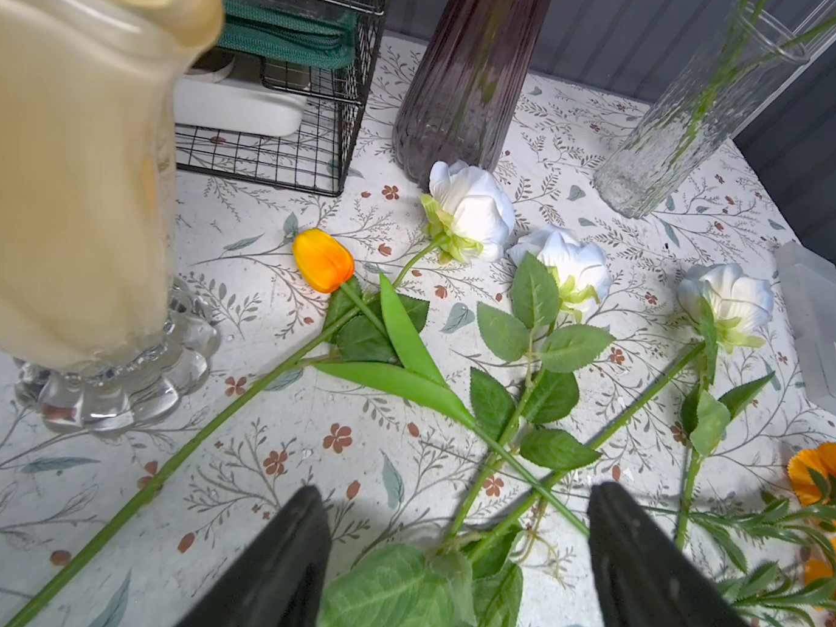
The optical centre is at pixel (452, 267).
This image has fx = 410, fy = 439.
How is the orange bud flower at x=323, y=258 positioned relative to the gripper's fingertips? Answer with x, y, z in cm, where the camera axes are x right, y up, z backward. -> -8.9, 5.9, -18.2
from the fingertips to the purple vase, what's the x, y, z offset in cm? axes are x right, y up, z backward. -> 0.2, 17.2, -23.6
